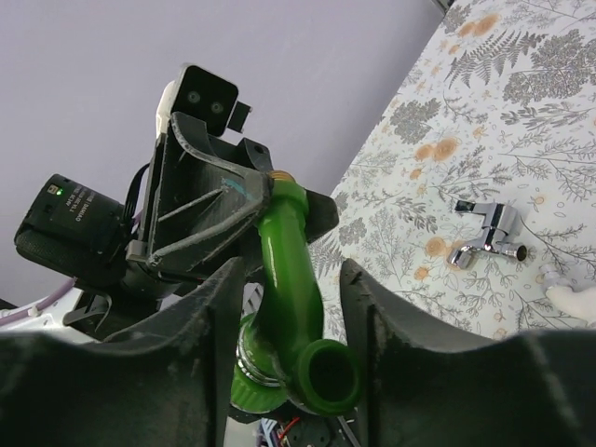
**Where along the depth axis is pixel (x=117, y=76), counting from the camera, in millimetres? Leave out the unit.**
605

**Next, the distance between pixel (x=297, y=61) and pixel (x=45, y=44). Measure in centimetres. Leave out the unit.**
41.8

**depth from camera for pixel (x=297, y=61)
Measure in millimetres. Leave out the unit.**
702

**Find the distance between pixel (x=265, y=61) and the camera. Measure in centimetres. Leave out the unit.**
68.2

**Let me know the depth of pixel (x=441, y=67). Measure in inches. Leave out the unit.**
25.0

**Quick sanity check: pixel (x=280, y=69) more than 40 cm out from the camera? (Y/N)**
Y.

